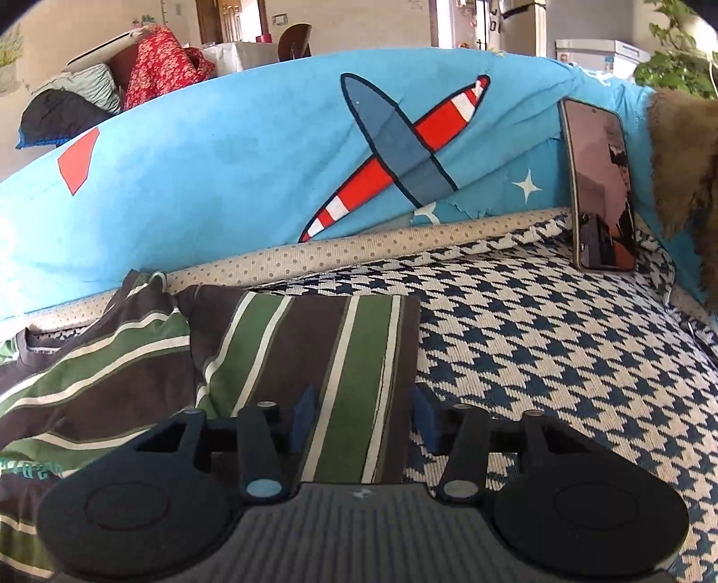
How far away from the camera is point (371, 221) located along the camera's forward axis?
262 mm

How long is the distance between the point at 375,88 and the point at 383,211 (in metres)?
0.104

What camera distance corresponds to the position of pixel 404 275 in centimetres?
24.6

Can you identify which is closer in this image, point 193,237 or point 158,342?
point 158,342

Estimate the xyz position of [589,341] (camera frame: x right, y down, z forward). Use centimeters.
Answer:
(14.5, 1.9, 17.6)

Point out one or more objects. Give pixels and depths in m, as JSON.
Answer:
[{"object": "dark smartphone", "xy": [599, 183], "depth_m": 0.223}]

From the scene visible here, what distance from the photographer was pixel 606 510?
0.041 m

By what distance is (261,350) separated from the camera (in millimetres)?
182

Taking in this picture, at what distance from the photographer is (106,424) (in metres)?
0.140

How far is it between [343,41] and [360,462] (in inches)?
148.29

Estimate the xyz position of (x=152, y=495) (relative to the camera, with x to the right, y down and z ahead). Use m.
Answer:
(-0.039, 0.035, 0.047)

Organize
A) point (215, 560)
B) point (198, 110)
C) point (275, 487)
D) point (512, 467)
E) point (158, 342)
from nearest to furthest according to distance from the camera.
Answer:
point (215, 560) → point (275, 487) → point (512, 467) → point (158, 342) → point (198, 110)

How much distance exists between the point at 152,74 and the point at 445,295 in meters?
1.265

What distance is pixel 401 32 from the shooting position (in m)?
2.493

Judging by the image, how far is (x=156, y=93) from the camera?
0.822 m

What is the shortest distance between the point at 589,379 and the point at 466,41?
4.973 m

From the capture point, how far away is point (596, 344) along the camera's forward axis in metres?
0.174

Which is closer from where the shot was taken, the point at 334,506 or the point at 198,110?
the point at 334,506
